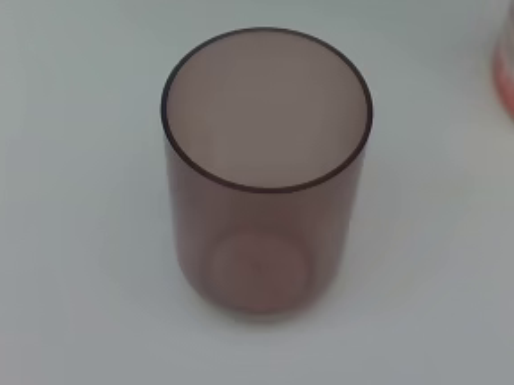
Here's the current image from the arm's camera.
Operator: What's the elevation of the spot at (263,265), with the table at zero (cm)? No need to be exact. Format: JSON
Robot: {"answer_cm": 5}
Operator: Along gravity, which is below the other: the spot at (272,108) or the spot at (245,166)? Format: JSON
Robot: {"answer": "spot at (245,166)"}
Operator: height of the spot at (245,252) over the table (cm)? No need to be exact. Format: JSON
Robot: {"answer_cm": 6}
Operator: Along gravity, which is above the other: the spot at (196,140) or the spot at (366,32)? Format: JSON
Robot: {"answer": "spot at (196,140)"}
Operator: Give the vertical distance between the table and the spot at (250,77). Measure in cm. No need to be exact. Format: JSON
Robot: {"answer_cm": 8}
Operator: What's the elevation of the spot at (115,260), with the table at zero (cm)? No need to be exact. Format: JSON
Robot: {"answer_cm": 0}
